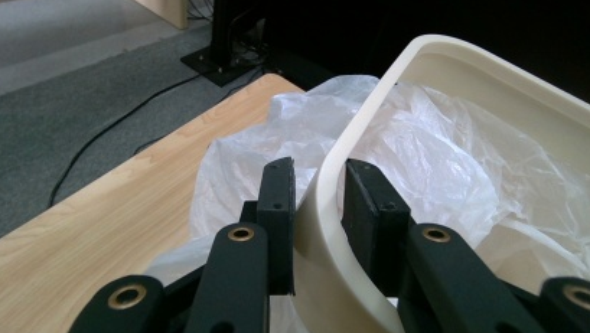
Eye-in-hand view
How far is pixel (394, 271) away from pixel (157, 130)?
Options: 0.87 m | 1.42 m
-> 1.42 m
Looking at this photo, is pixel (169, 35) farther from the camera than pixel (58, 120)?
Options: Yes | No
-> Yes
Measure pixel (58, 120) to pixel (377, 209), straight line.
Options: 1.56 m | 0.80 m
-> 1.56 m
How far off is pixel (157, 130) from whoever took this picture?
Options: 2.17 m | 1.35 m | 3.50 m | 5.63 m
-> 1.35 m
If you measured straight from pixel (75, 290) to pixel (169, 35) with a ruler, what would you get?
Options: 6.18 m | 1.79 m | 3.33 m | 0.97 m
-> 1.79 m
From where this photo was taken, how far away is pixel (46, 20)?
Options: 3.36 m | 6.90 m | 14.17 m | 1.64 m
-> 1.64 m
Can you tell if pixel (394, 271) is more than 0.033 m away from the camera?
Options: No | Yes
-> Yes
